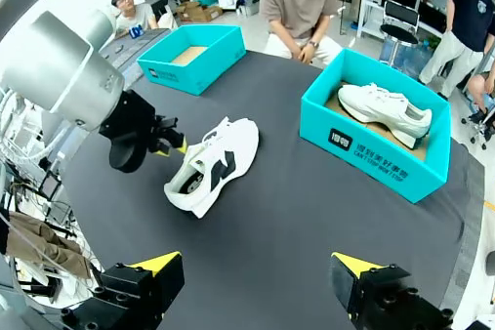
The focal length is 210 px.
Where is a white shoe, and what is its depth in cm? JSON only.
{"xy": [224, 156], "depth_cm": 46.8}
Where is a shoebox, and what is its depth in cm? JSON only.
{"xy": [414, 173], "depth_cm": 34.8}
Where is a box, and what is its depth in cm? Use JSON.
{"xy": [221, 39], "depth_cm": 59.0}
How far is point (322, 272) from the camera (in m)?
0.397
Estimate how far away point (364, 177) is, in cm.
46.7
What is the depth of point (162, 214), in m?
0.506
